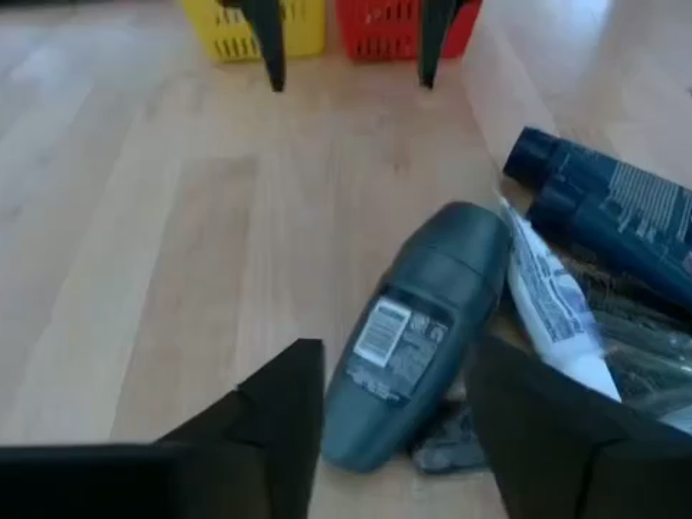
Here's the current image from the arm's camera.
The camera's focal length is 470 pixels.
1. Which of these is closer to the viewer: the point at (400,297) or the point at (369,116)?
The point at (400,297).
2. Check: the point at (349,304) nearer than 4 in to camera?
No.
3. depth from camera for the point at (364,450)
(Unit: inches)
6.5 in.
4. What's the straight distance from the point at (400,297) over to the point at (16,276), in inches?
8.2 in.
